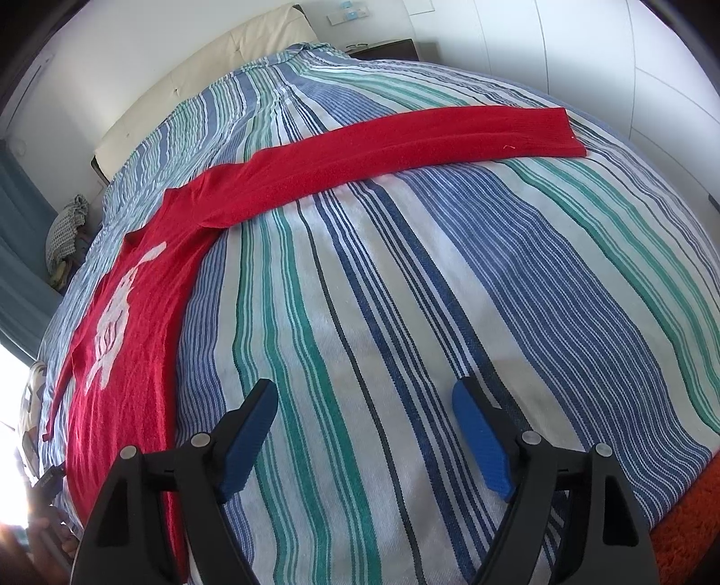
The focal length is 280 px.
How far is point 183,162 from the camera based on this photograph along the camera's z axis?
744 mm

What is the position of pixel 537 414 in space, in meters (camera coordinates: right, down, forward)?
(0.065, 0.039, 0.083)

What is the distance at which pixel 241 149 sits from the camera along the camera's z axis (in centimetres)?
35.1

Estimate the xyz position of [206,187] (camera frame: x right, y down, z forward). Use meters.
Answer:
(-0.207, -0.162, 0.295)

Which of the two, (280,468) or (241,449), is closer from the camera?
(241,449)

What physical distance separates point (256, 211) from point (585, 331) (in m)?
0.243

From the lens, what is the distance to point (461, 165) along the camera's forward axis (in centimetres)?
15.9

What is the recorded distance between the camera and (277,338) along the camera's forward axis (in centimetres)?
14.3

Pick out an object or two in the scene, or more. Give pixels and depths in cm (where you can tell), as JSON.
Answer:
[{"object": "orange rug", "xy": [693, 509]}, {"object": "striped bed cover", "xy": [405, 270], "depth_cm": 13.5}, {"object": "cream headboard", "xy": [216, 77]}]

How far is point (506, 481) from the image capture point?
0.058 meters

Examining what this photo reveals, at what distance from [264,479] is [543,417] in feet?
0.400

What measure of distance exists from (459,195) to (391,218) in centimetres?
4.3

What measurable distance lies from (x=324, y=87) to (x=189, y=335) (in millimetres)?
514

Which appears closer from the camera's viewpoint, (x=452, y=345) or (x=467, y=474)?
(x=467, y=474)

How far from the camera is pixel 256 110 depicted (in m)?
0.596

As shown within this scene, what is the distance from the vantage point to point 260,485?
0.343ft

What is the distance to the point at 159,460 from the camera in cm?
5.8

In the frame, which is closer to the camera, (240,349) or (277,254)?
(240,349)
